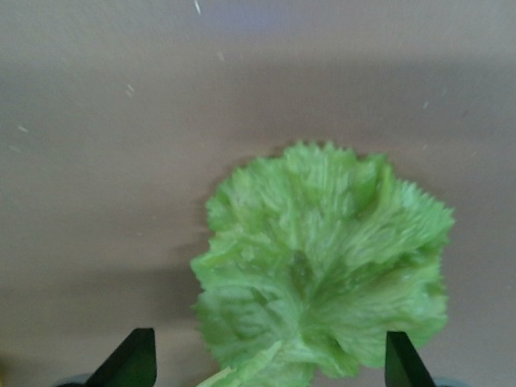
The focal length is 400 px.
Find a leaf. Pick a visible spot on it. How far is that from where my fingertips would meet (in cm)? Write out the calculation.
Where the fingertips would meet: pixel (274, 339), depth ≈ 16.4 cm
Leaf: pixel (323, 280), depth ≈ 17.9 cm
Ahead = object depth − fingertip depth = 17.9 − 16.4 = 1.5 cm
Right of the fingertips ≈ 2.1 cm
Down from the fingertips ≈ -2.1 cm
Total distance = √(ahead² + right² + down²) = √(1.5² + 2.1² + (-2.1)²) = 3.3 cm
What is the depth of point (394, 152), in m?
0.171
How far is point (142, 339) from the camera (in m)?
0.139
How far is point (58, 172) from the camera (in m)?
0.159
